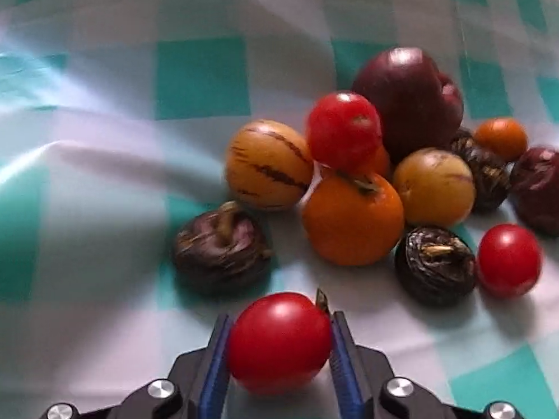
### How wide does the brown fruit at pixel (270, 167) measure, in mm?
41 mm

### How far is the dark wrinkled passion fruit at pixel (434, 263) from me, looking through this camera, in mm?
140 mm

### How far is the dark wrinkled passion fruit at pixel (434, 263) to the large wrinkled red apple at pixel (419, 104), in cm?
8.3 cm

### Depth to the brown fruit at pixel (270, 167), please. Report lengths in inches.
5.8 in

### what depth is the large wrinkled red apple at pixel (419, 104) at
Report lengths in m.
0.160 m

